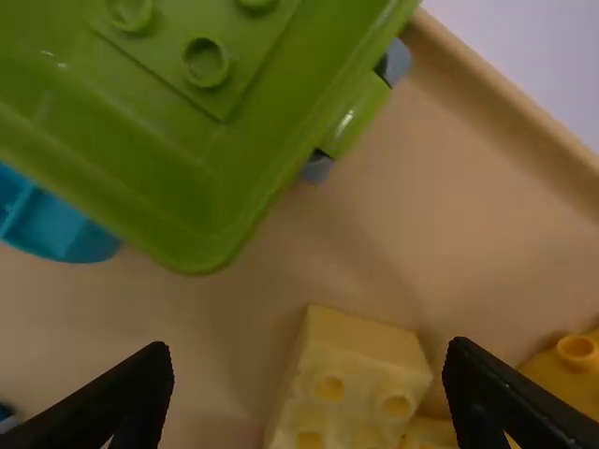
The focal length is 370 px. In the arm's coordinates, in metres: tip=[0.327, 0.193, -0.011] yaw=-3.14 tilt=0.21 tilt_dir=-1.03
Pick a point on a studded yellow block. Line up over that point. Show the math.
Studded yellow block: at (360, 360)
Where the gripper would land: (309, 360)
Offset right in the image ≈ 0.013 m
Offset up in the image ≈ 0.004 m
Image right, in the arm's axes = (cos(yaw), sin(yaw)) = (cos(-3.14), sin(-3.14)) = (-1.000, -0.002)
Image up, in the arm's axes = (-sin(yaw), cos(yaw)) = (0.002, -1.000)
Move = offset right × image right + offset up × image up = 0.013 × (-1.000, -0.002) + 0.004 × (0.002, -1.000) = (-0.013, -0.004) m
New position = tip + move = (0.327, 0.193) + (-0.013, -0.004) = (0.314, 0.189) m
Distance to move = √((-0.013)² + (-0.004)²) = 0.014 m
Already lined up (within 0.02 m)? 0.014 < 0.02, so yes
